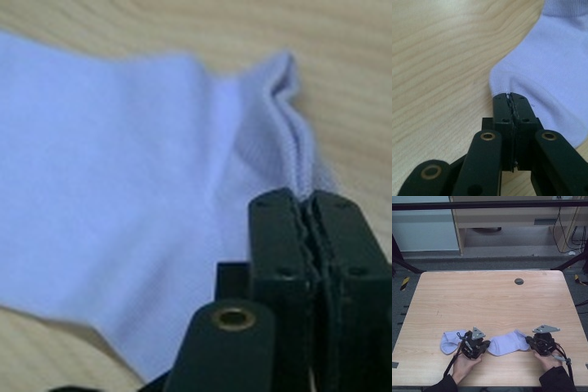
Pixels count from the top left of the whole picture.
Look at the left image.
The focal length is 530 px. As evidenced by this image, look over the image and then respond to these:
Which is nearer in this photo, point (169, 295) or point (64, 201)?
point (169, 295)

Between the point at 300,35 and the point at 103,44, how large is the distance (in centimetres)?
6.5

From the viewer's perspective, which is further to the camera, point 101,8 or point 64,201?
point 101,8

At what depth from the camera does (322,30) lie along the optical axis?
0.17 metres

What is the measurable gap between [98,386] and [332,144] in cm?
8.6

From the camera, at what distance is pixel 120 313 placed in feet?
0.39

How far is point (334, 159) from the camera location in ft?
0.47

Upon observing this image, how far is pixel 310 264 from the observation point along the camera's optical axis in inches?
3.29

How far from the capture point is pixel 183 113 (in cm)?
15.5

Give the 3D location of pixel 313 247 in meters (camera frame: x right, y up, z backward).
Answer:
(0.020, -0.009, -0.089)

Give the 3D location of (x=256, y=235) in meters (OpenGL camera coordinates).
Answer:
(0.010, -0.007, -0.088)

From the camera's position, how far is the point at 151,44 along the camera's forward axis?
0.17 metres

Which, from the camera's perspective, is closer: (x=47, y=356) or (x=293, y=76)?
(x=47, y=356)

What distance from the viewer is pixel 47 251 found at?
143 millimetres

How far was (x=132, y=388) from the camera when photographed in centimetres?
10.3

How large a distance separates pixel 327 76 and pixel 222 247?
0.07m

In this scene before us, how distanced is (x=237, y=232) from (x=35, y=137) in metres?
0.07
